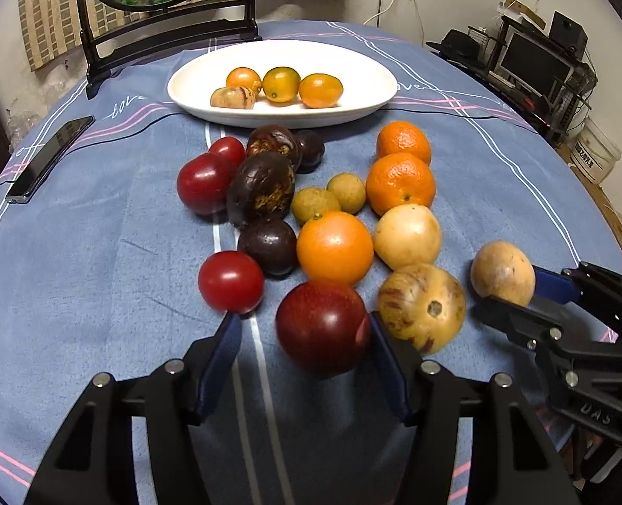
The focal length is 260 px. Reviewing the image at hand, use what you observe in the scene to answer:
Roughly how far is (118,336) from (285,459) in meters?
0.106

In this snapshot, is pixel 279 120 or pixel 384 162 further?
pixel 279 120

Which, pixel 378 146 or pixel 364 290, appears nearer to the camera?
pixel 364 290

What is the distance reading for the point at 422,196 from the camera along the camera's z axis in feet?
0.472

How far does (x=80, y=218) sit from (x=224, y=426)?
0.186 meters

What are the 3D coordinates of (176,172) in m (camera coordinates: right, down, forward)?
(-0.103, -0.061, 0.177)

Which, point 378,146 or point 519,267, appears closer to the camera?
point 519,267

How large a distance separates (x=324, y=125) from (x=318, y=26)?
20.59 inches

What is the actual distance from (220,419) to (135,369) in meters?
0.051

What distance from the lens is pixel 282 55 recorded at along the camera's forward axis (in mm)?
300

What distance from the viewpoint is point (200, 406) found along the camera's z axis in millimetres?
62

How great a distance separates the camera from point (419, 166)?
0.469 ft

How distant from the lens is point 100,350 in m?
0.103

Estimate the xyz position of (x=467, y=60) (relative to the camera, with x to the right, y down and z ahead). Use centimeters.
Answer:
(74.4, -88.8, 81.4)

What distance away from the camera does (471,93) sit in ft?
1.054

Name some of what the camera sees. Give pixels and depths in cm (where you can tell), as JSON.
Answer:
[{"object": "white oval plate", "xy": [356, 104]}, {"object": "mottled yellow fruit", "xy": [422, 306], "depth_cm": 10.3}, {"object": "dark red plum", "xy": [321, 326], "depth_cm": 9.0}, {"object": "black phone", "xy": [48, 157]}]

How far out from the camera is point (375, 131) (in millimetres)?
224

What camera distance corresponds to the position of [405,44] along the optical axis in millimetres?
439
